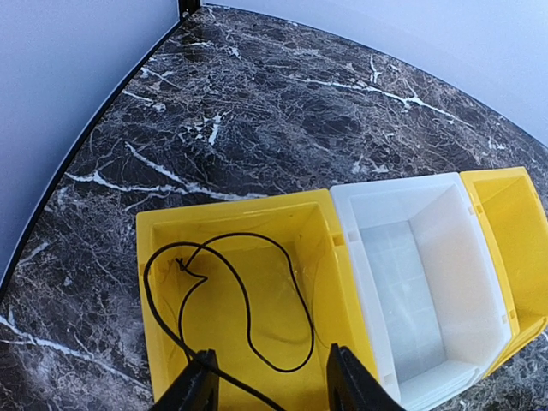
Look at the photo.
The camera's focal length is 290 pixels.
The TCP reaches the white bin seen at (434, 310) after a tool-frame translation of 6.0 inches to the right, 3.8 inches down and 4.4 inches forward.
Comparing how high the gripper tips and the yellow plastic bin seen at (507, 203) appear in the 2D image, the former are lower.
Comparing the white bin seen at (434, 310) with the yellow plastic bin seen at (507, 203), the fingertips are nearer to the white bin.
